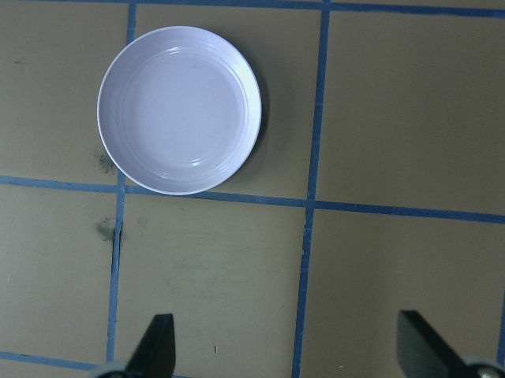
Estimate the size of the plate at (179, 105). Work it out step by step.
Actual size ≈ 19.9 cm
Opposite edges: (179, 26), (179, 194)
Apparent size = 194 - 26 = 168 px
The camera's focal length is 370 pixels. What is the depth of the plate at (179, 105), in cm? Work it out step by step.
Depth = focal length · actual size / apparent size = 370 · 19.9 / 168 = 43.8 cm
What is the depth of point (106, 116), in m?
0.445
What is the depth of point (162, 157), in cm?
45.7
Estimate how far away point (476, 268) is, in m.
0.431
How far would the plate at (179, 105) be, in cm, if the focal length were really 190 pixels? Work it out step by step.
Depth = focal length · actual size / apparent size = 190 · 19.9 / 168 = 22.5 cm
